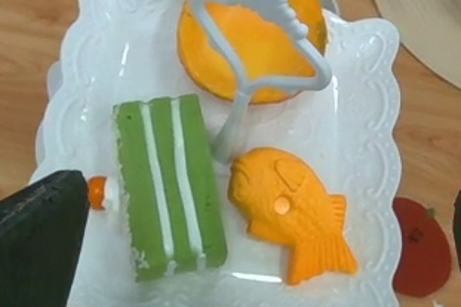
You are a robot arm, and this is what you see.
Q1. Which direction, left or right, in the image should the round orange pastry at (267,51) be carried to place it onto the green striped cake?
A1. left

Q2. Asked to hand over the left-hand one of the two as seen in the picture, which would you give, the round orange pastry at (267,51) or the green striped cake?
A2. the green striped cake

